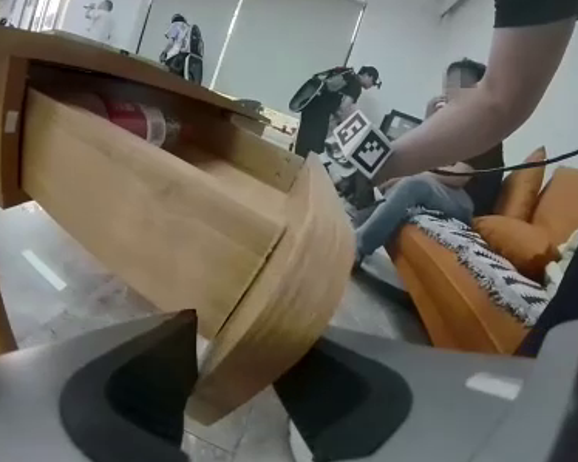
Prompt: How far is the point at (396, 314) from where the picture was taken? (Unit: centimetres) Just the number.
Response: 93

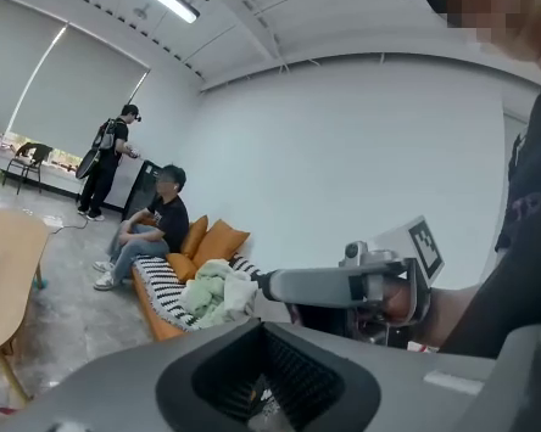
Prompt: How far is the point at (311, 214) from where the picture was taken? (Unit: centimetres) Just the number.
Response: 129

